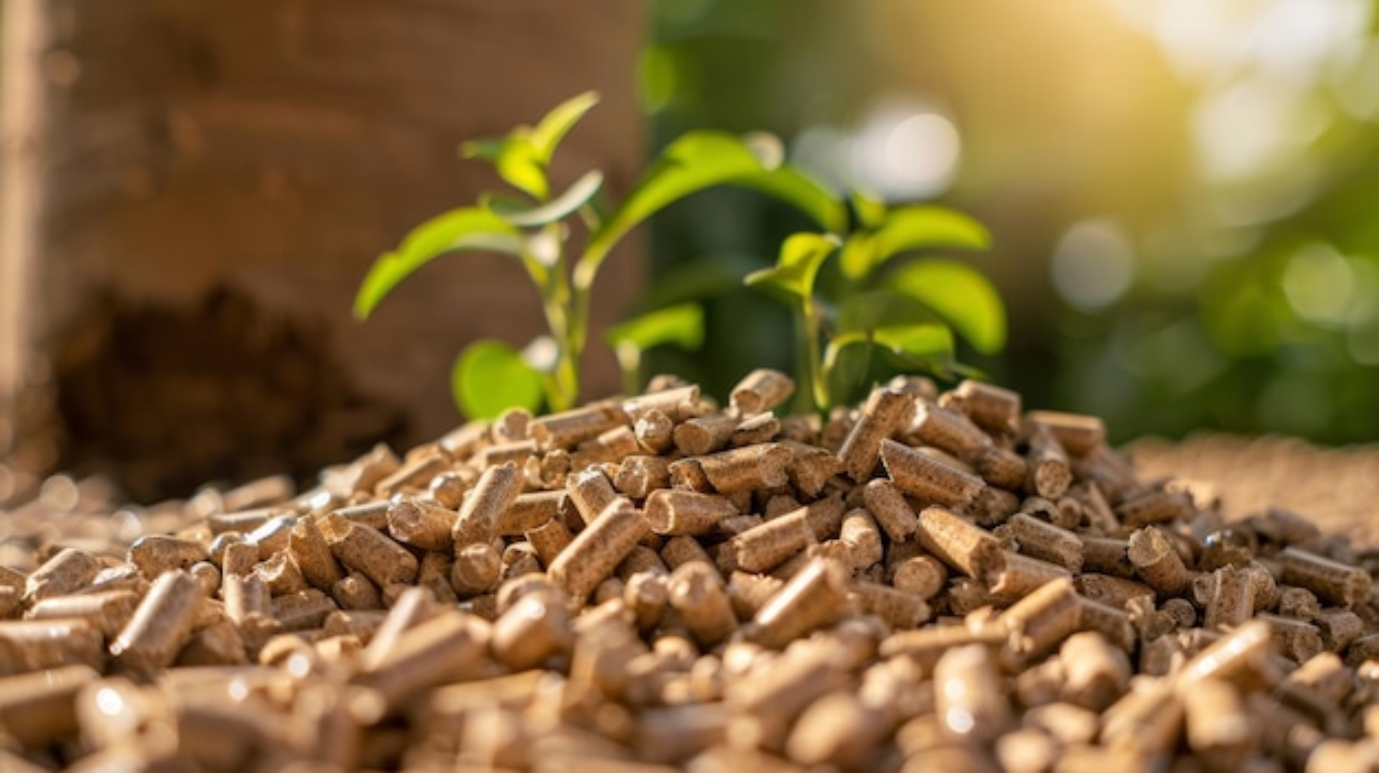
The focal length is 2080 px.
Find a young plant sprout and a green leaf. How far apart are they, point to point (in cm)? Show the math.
Young plant sprout: at (562, 265), depth ≈ 36.1 cm
Green leaf: at (677, 181), depth ≈ 35.0 cm
Offset across the image ≈ 2.4 cm
Depth offset = 36.1 - 35.0 = 1.1 cm
Distance = √(offset across the image² + depth offset²) = √(2.4² + 1.1²) = 2.6 cm
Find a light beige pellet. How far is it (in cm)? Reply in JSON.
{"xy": [428, 657], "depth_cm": 24.1}
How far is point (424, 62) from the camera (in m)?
0.429
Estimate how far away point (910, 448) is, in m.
0.296
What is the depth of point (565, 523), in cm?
28.6
